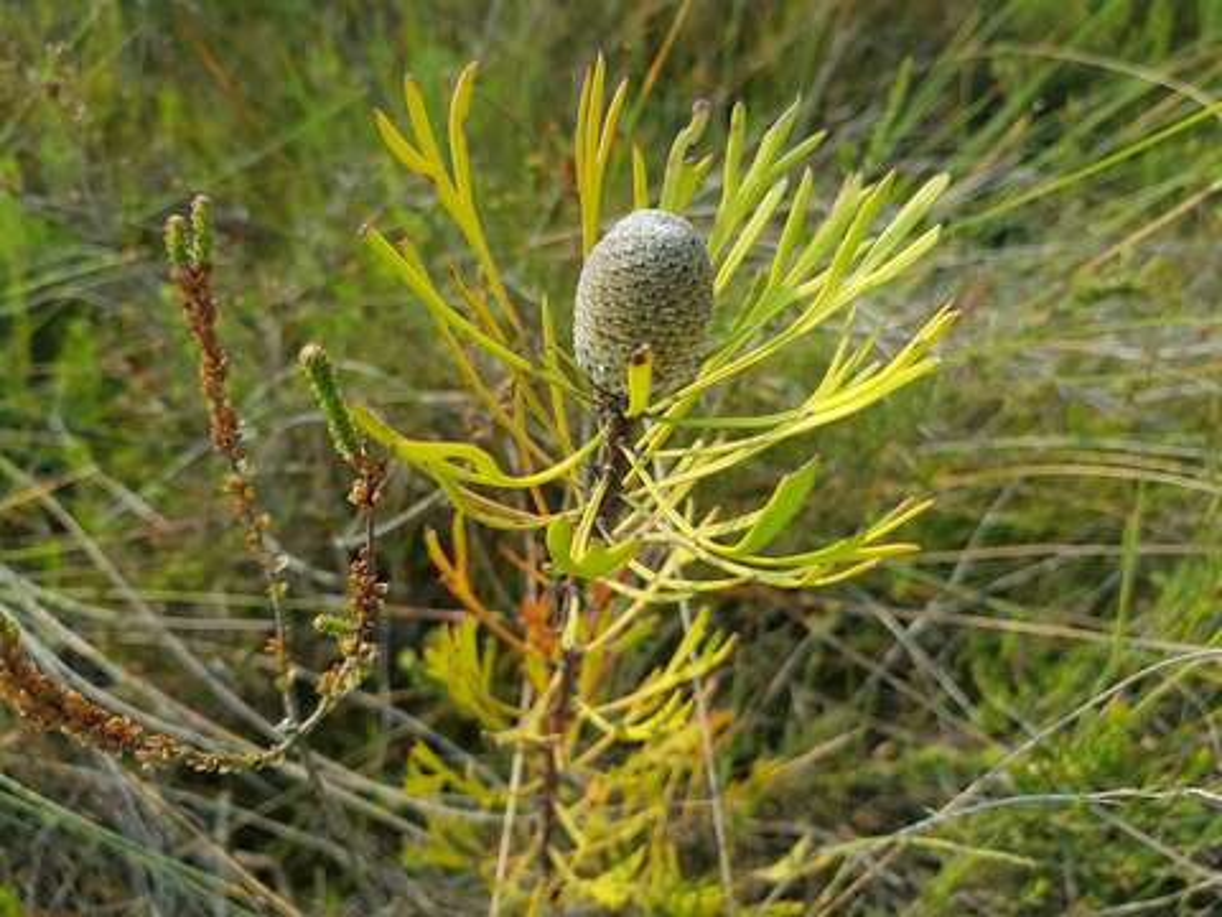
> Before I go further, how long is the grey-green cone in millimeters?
27 mm
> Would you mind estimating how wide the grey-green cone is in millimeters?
19 mm
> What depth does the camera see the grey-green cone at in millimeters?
282 mm
